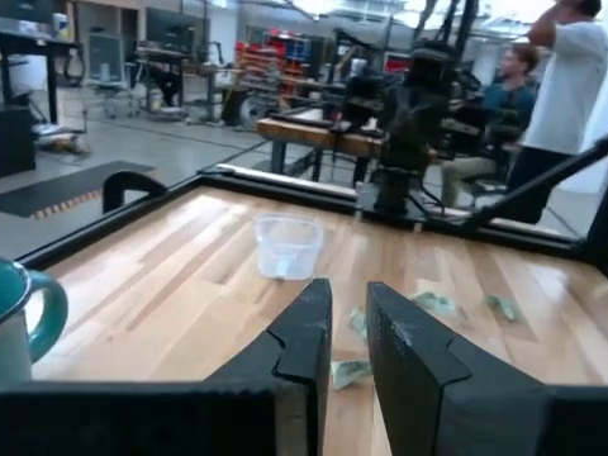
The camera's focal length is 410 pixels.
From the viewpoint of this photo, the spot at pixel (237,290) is 18.3 in away.
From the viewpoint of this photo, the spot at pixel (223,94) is 197.7 in away.
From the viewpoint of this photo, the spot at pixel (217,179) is 31.9 in away.
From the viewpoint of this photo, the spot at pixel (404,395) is 2.9 in away.
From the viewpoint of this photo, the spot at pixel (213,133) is 205.2 in away.
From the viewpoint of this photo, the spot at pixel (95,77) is 188.2 in away.
